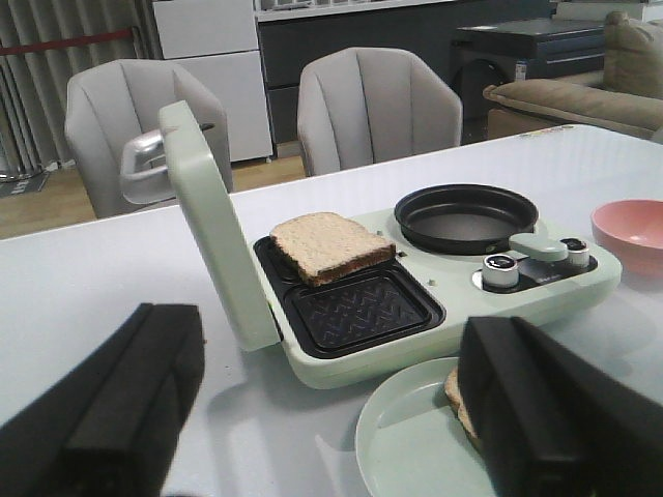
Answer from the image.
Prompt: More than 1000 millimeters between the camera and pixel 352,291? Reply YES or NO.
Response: NO.

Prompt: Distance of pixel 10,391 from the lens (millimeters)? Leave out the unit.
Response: 501

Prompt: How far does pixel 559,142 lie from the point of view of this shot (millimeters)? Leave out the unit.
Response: 1053

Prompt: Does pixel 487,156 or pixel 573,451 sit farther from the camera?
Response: pixel 487,156

